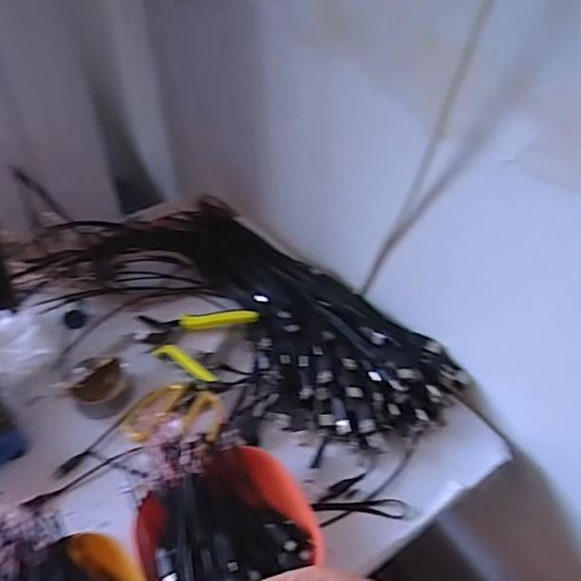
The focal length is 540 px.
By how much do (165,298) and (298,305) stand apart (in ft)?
0.542

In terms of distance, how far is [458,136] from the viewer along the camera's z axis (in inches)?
16.72

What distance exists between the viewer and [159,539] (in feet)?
1.422

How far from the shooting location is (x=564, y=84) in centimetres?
34.9

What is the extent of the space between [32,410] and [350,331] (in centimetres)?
34.7

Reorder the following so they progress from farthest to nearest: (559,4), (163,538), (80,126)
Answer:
(80,126)
(163,538)
(559,4)

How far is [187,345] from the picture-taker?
2.018 feet

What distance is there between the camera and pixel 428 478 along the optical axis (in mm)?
501

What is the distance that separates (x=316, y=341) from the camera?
58.4cm

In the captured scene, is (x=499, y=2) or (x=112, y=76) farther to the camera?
(x=112, y=76)

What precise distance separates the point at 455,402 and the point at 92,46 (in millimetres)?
855

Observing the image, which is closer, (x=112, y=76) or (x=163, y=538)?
(x=163, y=538)

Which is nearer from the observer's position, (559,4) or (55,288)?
(559,4)

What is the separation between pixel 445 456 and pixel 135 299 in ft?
1.283

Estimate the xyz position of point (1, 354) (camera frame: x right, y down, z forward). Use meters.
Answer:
(-0.309, 0.068, 0.581)

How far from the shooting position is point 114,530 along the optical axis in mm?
468

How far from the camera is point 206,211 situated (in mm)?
790

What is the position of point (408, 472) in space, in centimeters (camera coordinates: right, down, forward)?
(11.0, 17.0, 50.7)

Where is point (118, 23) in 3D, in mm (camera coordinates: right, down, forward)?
(-299, -463, 942)

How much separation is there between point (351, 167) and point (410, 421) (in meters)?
0.259

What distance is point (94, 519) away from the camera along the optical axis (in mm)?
466

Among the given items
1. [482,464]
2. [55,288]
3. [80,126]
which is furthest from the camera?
[80,126]

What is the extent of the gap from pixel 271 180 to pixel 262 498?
1.341ft
